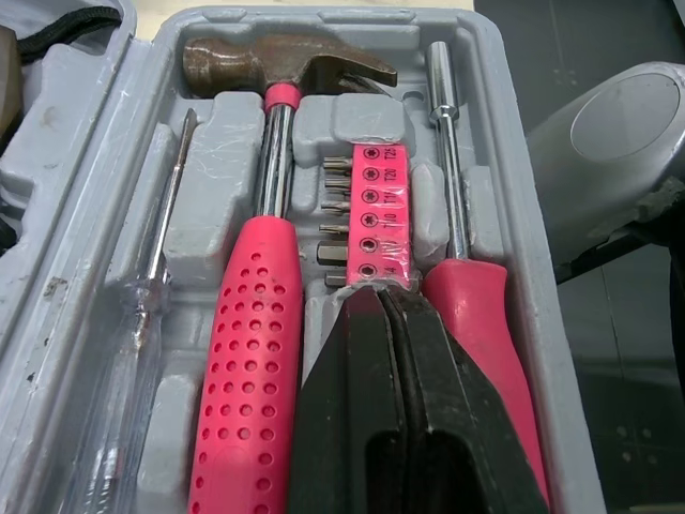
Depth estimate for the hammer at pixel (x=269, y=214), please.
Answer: 11.0 cm.
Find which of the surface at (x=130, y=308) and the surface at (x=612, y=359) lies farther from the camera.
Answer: The surface at (x=612, y=359).
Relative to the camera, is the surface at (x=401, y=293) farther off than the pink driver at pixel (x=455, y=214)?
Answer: No.
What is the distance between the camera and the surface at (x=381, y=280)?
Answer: 10.3 cm.
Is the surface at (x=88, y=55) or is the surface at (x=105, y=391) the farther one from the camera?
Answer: The surface at (x=88, y=55).
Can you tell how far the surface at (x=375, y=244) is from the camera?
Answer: 10.8 cm.
